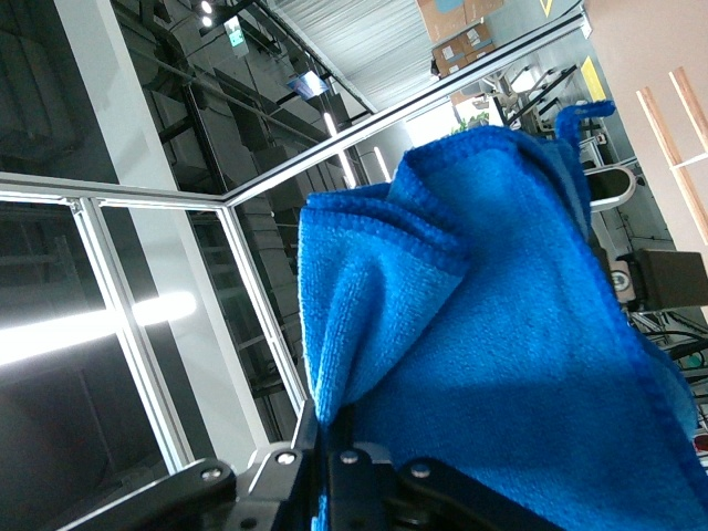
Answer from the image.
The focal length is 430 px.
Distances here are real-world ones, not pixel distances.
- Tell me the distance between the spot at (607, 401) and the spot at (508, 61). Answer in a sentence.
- That's roughly 111.0 cm.
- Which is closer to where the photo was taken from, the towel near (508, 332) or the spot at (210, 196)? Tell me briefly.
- The towel near (508, 332), it seems.
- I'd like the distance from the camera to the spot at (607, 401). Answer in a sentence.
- It's about 13.6 cm away.
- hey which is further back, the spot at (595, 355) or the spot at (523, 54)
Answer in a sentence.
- The spot at (523, 54) is further away.
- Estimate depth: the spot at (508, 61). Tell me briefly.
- Roughly 105.2 cm from the viewpoint.
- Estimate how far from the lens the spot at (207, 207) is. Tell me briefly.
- 130.1 cm from the camera.
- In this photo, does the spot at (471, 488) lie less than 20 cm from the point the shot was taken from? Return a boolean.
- True
